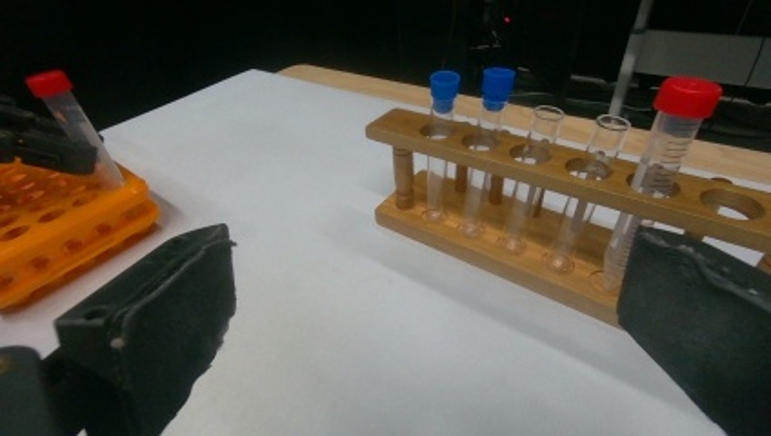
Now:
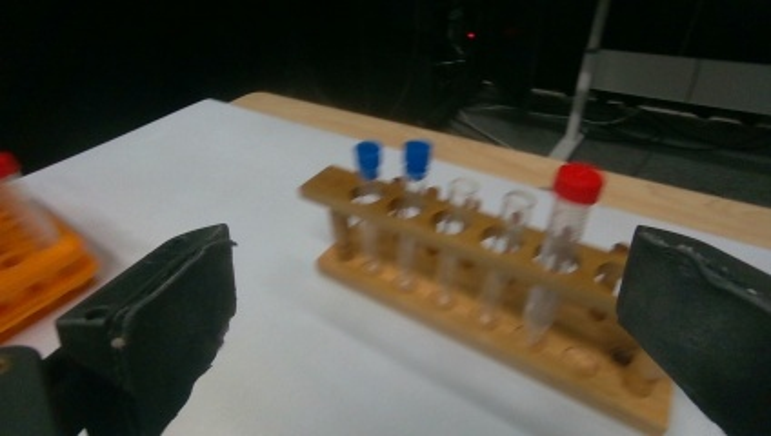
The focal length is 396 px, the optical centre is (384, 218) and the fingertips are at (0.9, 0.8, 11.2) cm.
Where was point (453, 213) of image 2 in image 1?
[532, 147]
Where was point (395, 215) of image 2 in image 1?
[470, 149]
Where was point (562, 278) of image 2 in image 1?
[663, 203]
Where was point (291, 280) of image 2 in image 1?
[348, 229]
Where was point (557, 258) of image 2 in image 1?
[655, 184]
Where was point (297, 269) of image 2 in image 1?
[353, 219]
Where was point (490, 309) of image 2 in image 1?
[563, 255]
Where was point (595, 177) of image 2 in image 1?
[711, 87]
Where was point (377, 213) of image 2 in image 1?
[451, 146]
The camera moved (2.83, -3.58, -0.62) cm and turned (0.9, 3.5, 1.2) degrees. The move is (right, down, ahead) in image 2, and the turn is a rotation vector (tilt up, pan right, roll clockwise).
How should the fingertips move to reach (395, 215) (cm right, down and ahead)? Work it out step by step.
Match in image 1: (470, 149)
Lens distortion: small
Corrected for the turn = (470, 149) rotated by (-0.9, -3.5, -1.2) degrees = (443, 155)
Parallax in y = 155 - 215 = -60 px
Pixels from centre = 155 - 218 = -63 px
Depth = (focal length · move down - pixels from centre · move ahead) / parallax = (396 · (-3.58) - (-63) · (-0.62)) / (-60) = (-1417.68 - 39.06) / (-60) = -1456.74 / (-60) = 24.3 cm
Right of the camera = (x - centre x) · depth / focal length = (395 - 384) · 24.3 / 396 = 0.7 cm
Down from the camera = (y - centre y) · depth / focal length = (215 - 218) · 24.3 / 396 = -0.2 cm
From the fingertips = (right, down, depth) - fingertips = (0.7, -0.2, 24.3) - (0.9, 0.8, 11.2) = (-0.2, -1.0, 13.1) cm
Is that point where the fingertips would close? no
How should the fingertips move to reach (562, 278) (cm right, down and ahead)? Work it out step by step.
Match in image 1: (663, 203)
Lens distortion: small
Corrected for the turn = (663, 203) rotated by (-0.9, -3.5, -1.2) degrees = (628, 204)
Parallax in y = 204 - 278 = -74 px
Pixels from centre = 204 - 218 = -14 px
Depth = (focal length · move down - pixels from centre · move ahead) / parallax = (396 · (-3.58) - (-14) · (-0.62)) / (-74) = (-1417.68 - 8.68) / (-74) = -1426.36 / (-74) = 19.3 cm
Right of the camera = (x - centre x) · depth / focal length = (562 - 384) · 19.3 / 396 = 8.7 cm
Down from the camera = (y - centre y) · depth / focal length = (278 - 218) · 19.3 / 396 = 2.9 cm
From the fingertips = (right, down, depth) - fingertips = (8.7, 2.9, 19.3) - (0.9, 0.8, 11.2) = (7.8, 2.1, 8.1) cm
Is that point where the fingertips would close? no
